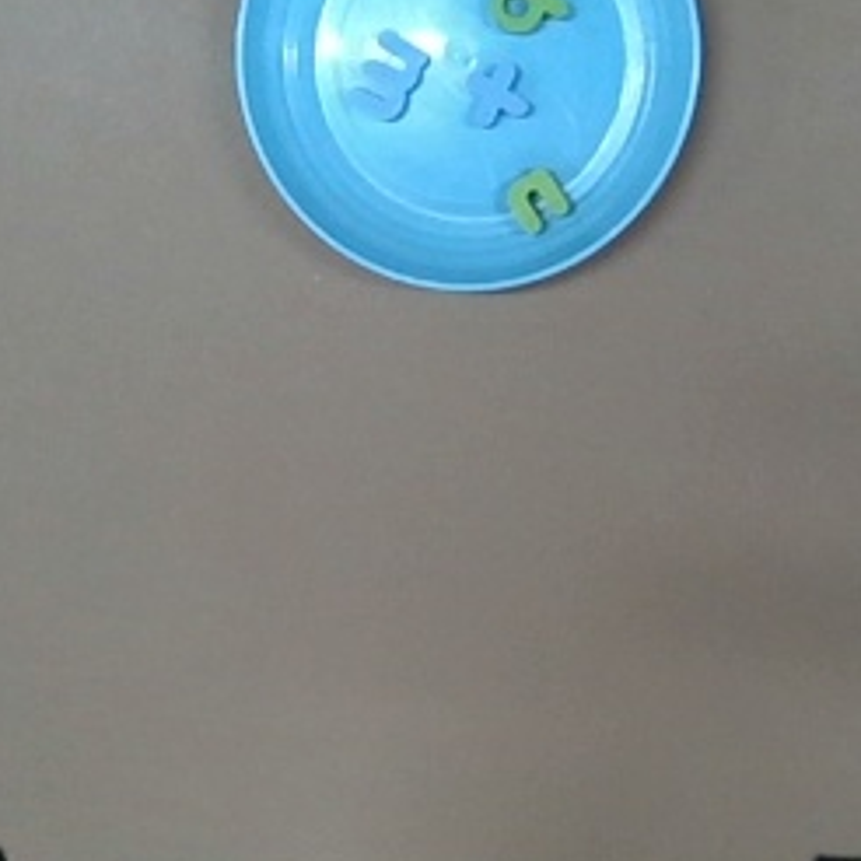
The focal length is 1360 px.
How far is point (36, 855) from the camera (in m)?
0.686
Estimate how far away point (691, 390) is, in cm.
62.6
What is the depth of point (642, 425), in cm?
63.1
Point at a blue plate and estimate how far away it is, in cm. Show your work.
Position in the image: (470, 19)
Edge pixels: (239, 52), (698, 52)
Apparent size = 698 - 239 = 459 px
Physical size ~ 19.8 cm
Depth = focal length * physical size / apparent size = 1360 * 19.8 / 459 = 58.7 cm
